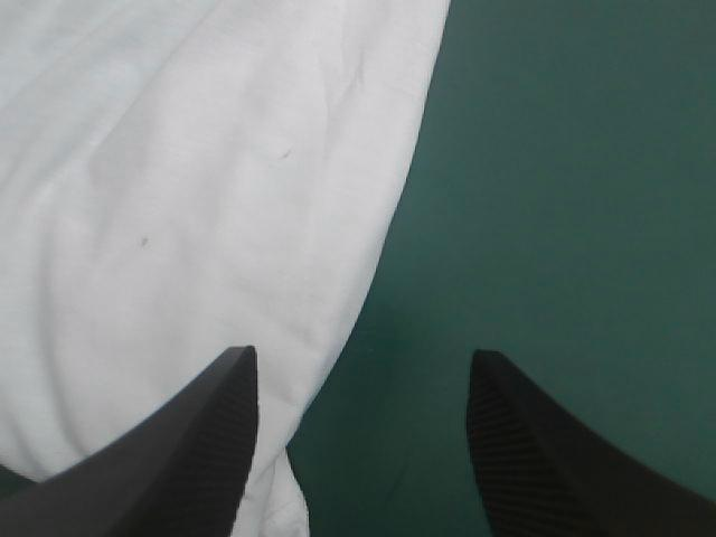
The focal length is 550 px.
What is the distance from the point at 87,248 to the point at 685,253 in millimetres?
291

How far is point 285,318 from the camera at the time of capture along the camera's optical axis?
0.27m

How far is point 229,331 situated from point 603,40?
0.24 metres

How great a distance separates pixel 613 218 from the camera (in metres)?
0.28

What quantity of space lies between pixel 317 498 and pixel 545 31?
0.838 feet

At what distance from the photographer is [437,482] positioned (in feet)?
0.88

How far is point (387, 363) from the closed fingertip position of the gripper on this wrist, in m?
0.15

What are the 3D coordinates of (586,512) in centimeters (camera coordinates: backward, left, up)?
(-6.5, -2.7, -3.1)

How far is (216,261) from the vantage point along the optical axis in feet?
0.88

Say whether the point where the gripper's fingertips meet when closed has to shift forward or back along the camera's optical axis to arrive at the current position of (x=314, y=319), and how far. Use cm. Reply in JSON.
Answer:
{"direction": "forward", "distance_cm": 14.6}

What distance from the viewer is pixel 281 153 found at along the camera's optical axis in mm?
273

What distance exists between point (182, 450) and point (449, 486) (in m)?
0.22

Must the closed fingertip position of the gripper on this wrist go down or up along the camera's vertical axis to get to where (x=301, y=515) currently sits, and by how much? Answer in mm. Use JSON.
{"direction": "down", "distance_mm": 96}

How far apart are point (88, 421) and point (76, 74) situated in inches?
6.58

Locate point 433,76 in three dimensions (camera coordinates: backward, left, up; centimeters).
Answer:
(-27.9, -3.9, 8.4)

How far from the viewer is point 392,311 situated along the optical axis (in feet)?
0.89

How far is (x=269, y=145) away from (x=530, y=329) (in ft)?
0.52

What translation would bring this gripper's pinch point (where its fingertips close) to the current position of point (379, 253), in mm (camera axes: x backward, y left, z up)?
(-150, -10, 27)

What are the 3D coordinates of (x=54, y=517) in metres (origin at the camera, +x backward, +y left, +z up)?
(-0.061, 0.033, -0.030)

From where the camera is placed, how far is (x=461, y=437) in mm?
269

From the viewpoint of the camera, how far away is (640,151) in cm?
27.8

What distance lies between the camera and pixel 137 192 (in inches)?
10.65
